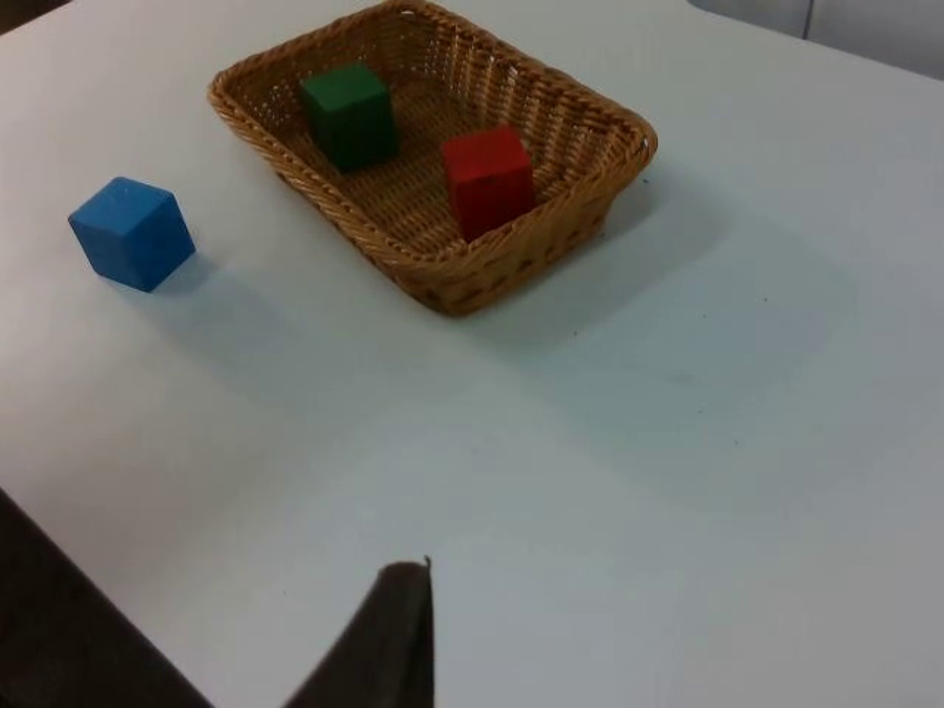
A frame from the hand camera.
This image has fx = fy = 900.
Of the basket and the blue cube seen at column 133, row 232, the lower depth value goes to the blue cube.
